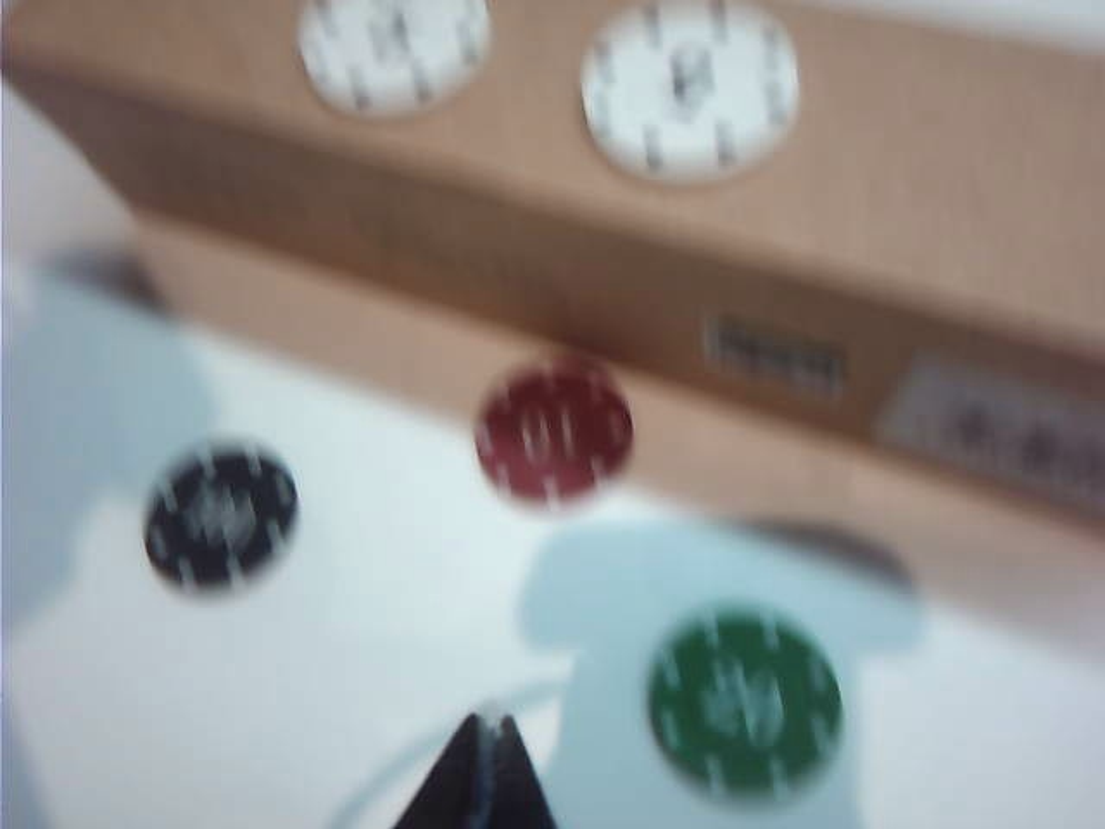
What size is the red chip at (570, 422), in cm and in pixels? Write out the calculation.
Physical size: about 3.8 cm
Edges: (482, 467), (621, 398)
Size in the image = sqrt((621 - 482)^2 + (467 - 398)^2) = 155 px
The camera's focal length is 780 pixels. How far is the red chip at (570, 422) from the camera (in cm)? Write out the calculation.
Distance from the camera = focal length * physical size / size in the image = 780 * 3.8 / 155 = 19.1 cm
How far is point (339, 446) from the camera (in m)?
0.200
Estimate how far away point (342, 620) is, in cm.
18.3
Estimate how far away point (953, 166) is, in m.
0.131
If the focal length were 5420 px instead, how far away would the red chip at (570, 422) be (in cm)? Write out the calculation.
Distance from the camera = focal length * physical size / size in the image = 5420 * 3.8 / 155 = 132.9 cm
